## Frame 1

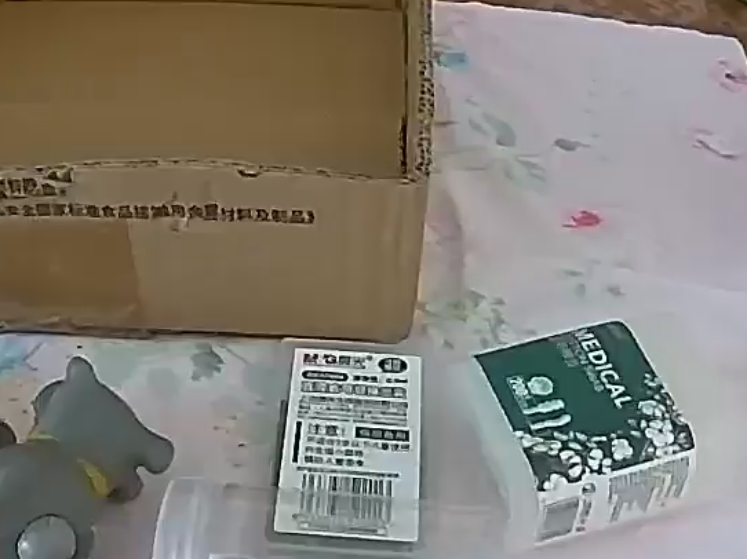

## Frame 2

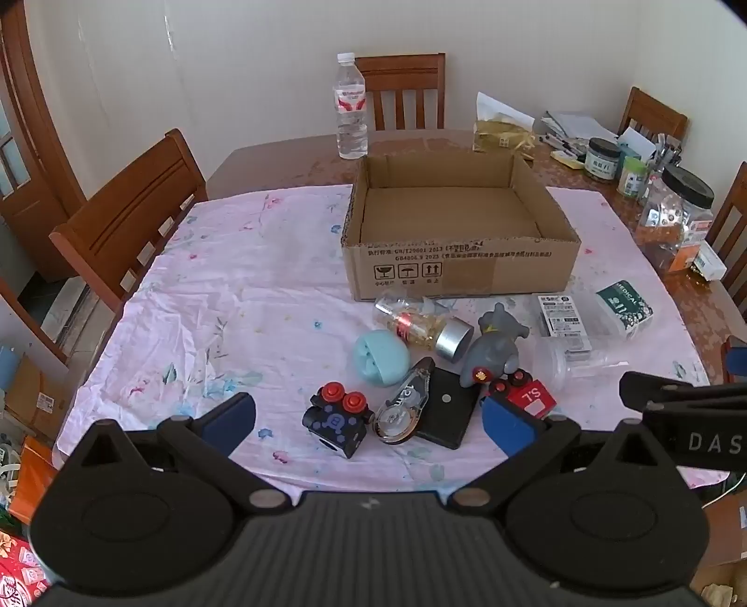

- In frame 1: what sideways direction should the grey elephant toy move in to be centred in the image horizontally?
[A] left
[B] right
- [B] right
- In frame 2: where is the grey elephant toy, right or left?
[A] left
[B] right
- [B] right
